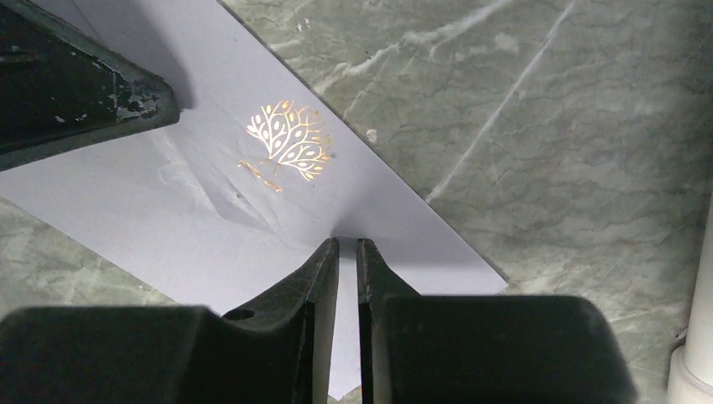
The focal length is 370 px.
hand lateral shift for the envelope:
left 0.055 m
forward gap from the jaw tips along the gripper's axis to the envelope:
0.008 m
